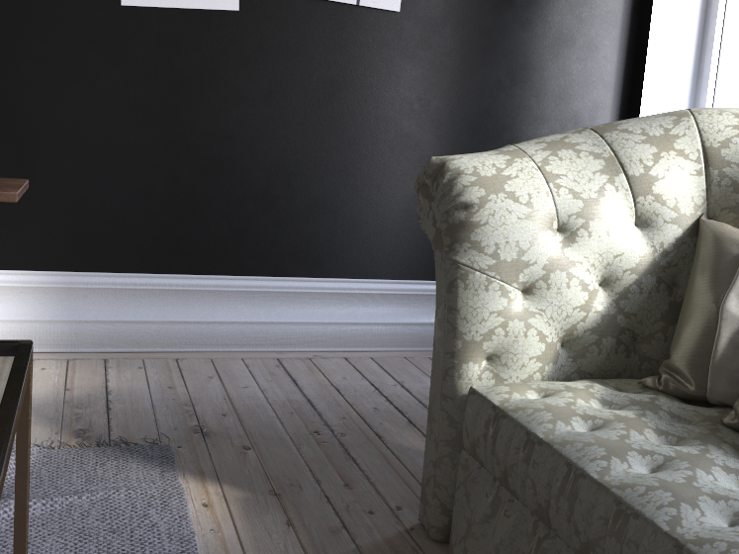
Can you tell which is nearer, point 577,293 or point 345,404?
point 577,293

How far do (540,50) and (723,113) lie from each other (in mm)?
1869

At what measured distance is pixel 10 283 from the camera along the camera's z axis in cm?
352

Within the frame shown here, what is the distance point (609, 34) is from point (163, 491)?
9.87 ft

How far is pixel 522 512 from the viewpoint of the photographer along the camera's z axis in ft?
5.82

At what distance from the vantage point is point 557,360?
2152 millimetres

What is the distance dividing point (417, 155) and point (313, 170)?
19.3 inches

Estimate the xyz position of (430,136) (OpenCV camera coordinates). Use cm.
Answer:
(28, -64, 396)

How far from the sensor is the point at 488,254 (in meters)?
2.08

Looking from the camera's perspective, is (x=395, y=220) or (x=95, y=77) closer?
(x=95, y=77)

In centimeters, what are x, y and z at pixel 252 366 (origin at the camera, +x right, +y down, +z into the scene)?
(-48, 37, 362)

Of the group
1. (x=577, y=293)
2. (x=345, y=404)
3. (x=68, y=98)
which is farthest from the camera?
(x=68, y=98)

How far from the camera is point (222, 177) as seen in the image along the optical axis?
371cm

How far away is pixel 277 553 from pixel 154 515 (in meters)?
0.35

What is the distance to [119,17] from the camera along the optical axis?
11.4 ft

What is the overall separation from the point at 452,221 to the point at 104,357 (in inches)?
78.7

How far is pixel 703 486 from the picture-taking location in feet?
4.76

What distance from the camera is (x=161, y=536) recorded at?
6.85 ft

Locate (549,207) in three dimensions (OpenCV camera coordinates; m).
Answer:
(0.44, -0.17, 2.13)

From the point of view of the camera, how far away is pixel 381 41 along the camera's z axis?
3.81 m

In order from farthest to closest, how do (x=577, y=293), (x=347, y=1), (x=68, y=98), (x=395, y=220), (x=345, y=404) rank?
(x=395, y=220) > (x=347, y=1) > (x=68, y=98) > (x=345, y=404) > (x=577, y=293)

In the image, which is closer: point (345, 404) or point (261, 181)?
point (345, 404)

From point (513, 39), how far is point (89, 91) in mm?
1879
